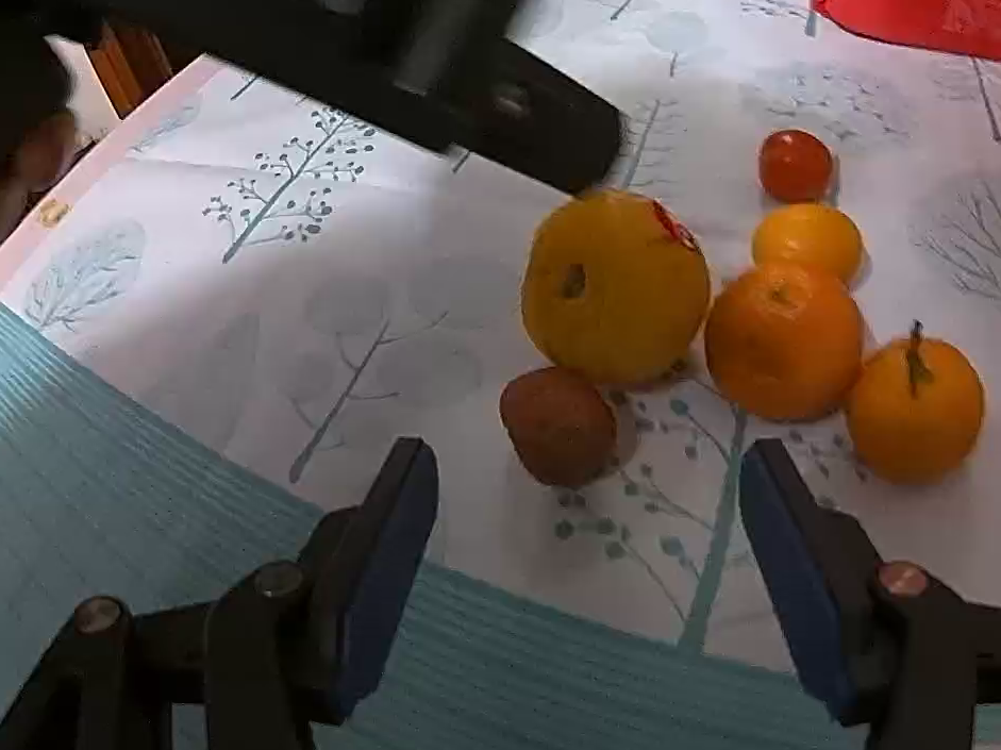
The real-world width of the brownish-red fruit at [560, 428] is close to 3cm.
The yellow fruit at [618, 289] appears at a camera distance of 17cm.
